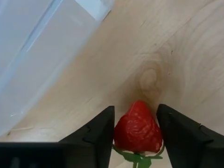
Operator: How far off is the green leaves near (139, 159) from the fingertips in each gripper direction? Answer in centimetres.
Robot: right by 0.2 centimeters, then down by 1.7 centimeters, then back by 2.7 centimeters
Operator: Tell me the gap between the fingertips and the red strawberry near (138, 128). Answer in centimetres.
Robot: 2.4 centimeters
